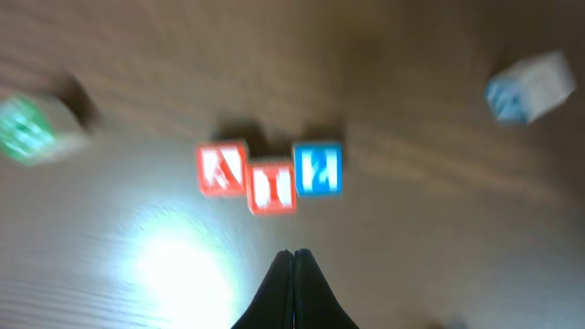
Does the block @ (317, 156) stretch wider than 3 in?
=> No
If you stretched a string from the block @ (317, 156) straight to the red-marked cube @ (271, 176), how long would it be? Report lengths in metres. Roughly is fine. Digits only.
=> 0.03
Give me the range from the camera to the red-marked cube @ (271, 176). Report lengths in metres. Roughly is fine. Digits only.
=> 0.19
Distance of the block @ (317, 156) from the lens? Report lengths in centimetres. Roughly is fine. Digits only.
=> 19
